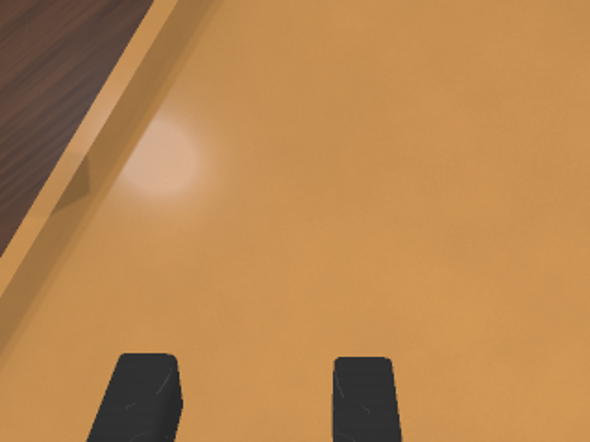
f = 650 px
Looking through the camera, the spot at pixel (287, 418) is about 18.9 cm away.
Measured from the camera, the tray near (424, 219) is 18.9 cm away.
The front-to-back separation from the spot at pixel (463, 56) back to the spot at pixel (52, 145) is 3.6 cm.
